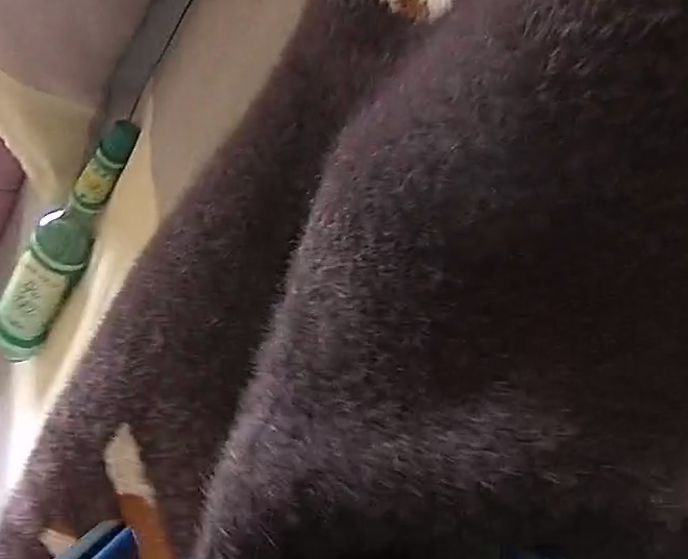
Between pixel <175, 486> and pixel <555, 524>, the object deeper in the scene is pixel <175, 486>.
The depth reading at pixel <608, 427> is 12.6 centimeters.
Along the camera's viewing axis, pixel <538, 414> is 13.3 centimeters out.
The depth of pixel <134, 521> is 28.9 centimeters.
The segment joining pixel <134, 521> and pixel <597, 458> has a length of 21.6 centimeters.
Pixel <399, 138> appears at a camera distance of 15.3 centimeters.
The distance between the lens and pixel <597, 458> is 12.6 centimeters.
